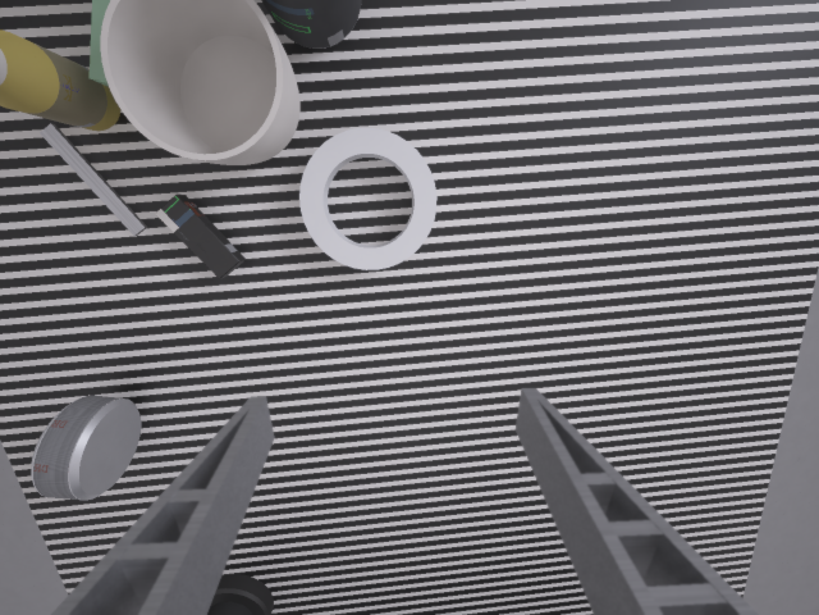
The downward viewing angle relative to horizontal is 74°.
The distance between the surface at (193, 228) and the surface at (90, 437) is 190 mm.
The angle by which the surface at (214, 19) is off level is 83°.
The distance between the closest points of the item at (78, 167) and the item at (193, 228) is 21 mm.
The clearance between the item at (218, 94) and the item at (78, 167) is 82 mm.
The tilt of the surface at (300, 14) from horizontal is 90°.
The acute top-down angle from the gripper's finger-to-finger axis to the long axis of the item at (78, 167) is 55°.
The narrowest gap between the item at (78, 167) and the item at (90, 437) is 148 mm.
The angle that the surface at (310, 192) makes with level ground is 0°.
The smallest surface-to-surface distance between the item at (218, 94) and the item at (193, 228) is 40 mm.
